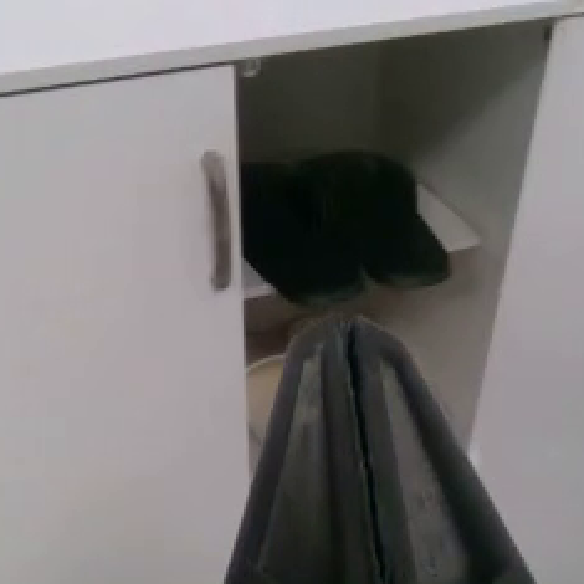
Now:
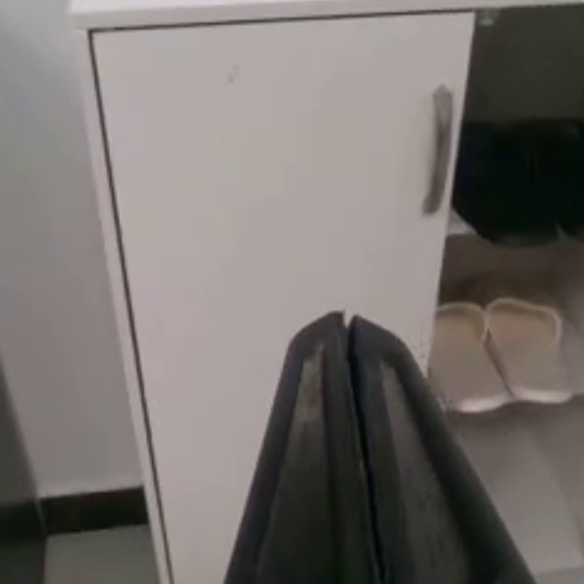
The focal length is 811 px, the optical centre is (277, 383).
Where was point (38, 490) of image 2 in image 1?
out of view
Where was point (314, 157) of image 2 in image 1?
[69, 247]
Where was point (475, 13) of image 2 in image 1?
[234, 65]
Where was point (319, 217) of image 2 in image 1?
[89, 311]
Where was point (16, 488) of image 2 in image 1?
out of view
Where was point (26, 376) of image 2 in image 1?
out of view
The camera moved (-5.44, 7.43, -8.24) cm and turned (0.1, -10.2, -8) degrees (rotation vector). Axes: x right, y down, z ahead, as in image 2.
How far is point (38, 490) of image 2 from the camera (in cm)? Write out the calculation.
In image 1: out of view, so can't triangulate
Depth by eye ≈ 115.8 cm
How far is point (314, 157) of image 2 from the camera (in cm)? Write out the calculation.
In image 1: (69, 247)
Lens distortion: small
Corrected for the turn = (69, 247) rotated by (-0.1, 10.2, 8) degrees = (237, 235)
Shift in y = 235 − 157 = 78 px
Pixels from centre = 235 − 383 = -148 px
Depth = (focal length × move down − pixels from centre × move ahead) ÷ shift = (811 × 7.43 − (-148) × (-8.24)) ÷ 78 = (6025.73 − 1219.52) ÷ 78 = 4806.21 ÷ 78 = 61.6 cm
